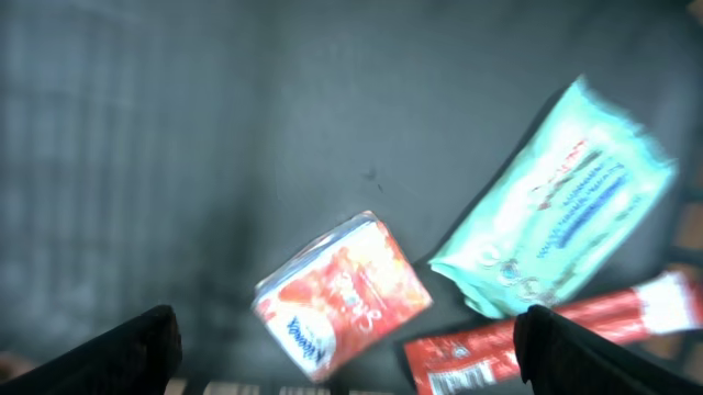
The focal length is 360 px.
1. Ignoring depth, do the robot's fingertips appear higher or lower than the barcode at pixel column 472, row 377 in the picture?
higher
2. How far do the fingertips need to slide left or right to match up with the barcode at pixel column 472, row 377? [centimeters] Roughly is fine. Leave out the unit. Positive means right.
6
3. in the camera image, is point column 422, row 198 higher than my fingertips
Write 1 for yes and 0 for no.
1
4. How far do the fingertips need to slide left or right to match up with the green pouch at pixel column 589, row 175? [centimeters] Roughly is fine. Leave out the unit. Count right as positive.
12
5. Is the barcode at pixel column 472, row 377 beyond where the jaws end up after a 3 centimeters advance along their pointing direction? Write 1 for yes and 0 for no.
1
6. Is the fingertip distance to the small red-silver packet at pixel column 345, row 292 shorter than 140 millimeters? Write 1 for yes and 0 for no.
1
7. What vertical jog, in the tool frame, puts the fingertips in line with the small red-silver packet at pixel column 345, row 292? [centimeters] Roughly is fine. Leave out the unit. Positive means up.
-4
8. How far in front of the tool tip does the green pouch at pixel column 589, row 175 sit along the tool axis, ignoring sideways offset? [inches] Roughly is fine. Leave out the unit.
4
